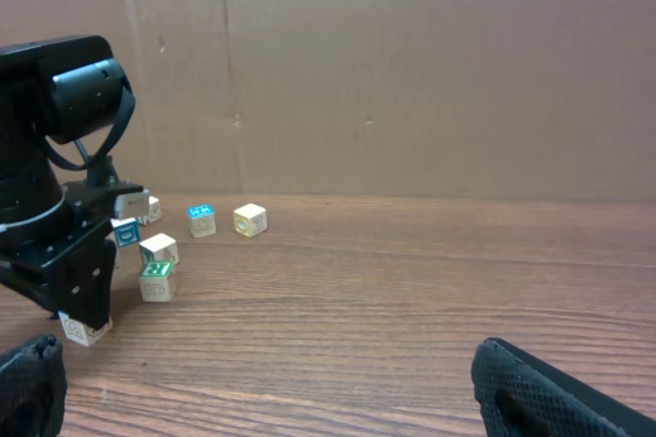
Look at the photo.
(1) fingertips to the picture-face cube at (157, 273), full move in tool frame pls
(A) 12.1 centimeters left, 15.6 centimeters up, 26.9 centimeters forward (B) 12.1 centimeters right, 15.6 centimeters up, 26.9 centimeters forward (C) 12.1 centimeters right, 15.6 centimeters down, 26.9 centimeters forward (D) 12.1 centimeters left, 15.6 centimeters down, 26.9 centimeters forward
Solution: D
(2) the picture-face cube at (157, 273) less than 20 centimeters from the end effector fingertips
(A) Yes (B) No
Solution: B
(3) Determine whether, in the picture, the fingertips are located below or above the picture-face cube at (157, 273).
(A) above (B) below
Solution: B
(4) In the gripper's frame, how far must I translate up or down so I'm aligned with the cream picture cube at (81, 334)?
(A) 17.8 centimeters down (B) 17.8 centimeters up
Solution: A
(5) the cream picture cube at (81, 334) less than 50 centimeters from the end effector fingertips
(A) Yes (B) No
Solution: A
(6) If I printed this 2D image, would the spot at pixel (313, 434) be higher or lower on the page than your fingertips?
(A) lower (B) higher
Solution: A
